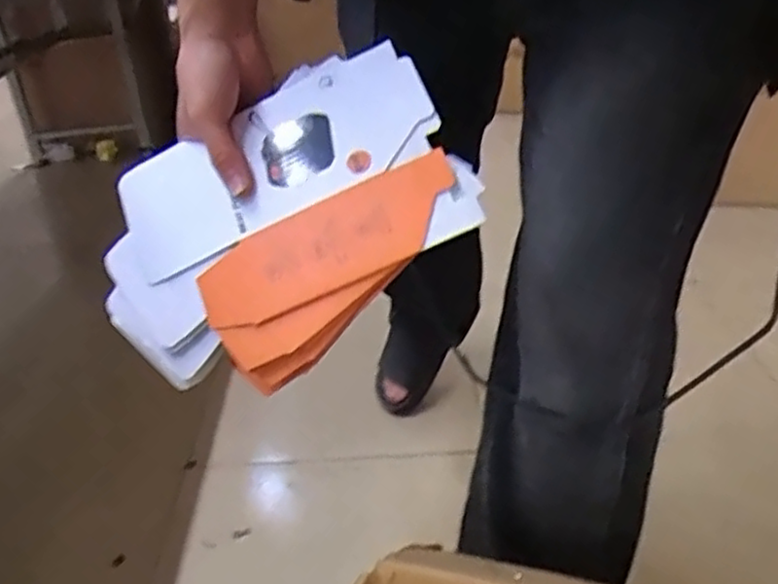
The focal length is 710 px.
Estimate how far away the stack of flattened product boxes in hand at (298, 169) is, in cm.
48.6
